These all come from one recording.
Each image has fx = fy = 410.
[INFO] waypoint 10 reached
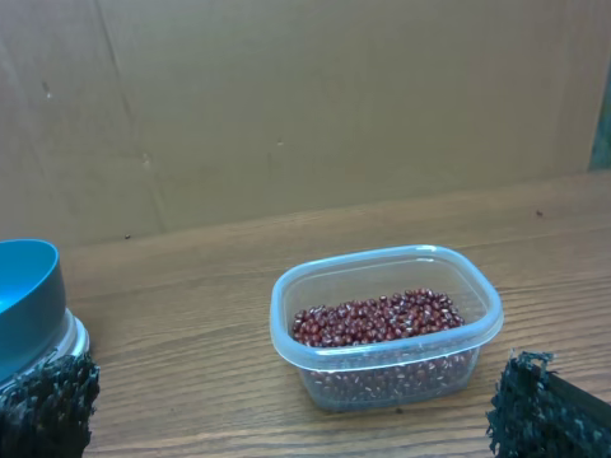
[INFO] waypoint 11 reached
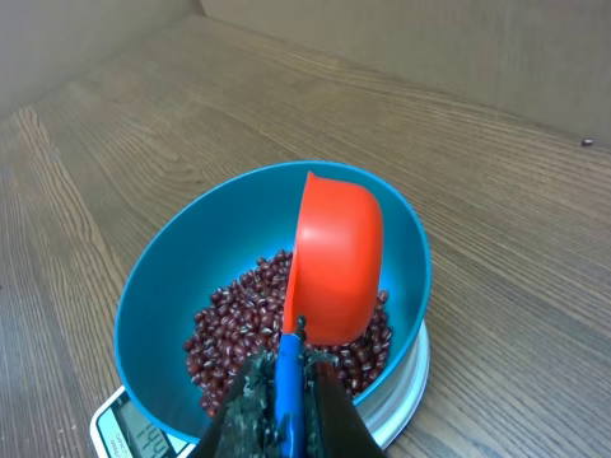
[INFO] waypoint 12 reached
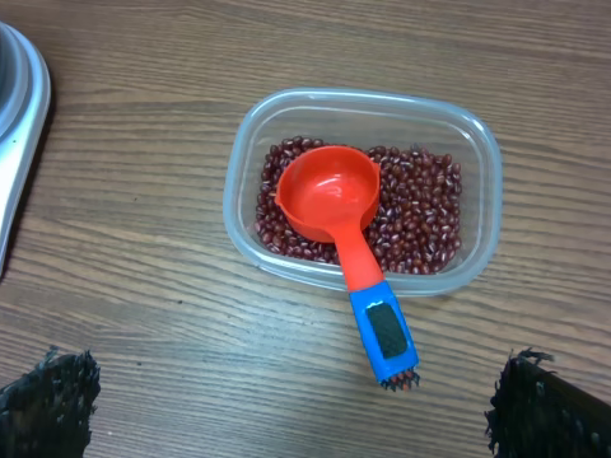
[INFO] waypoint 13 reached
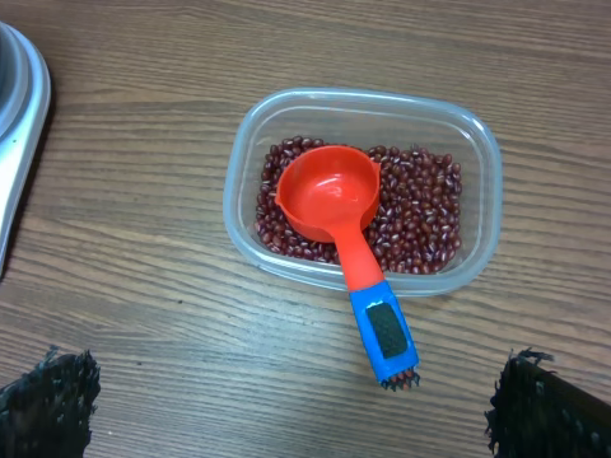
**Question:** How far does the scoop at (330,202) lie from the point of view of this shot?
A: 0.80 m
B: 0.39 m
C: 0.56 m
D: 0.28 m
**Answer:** D

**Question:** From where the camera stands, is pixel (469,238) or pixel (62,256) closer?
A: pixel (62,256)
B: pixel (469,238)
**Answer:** B

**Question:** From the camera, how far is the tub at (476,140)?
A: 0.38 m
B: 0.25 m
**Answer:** B

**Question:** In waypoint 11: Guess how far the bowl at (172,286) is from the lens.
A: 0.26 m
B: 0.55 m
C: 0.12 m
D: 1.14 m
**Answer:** A

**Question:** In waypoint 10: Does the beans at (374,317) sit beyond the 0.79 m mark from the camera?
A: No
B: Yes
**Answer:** A

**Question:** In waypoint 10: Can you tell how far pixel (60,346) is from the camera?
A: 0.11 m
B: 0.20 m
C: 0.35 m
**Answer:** C

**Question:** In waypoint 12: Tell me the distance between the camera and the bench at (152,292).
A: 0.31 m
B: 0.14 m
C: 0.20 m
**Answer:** A

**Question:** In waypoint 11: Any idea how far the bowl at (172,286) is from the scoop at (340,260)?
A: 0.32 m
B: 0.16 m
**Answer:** B

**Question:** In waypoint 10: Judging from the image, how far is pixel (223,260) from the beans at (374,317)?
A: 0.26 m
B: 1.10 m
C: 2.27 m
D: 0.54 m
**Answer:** A

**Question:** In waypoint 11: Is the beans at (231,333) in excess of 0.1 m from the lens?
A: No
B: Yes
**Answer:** B

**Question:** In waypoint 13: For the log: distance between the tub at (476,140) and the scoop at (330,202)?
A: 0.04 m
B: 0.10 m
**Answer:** B

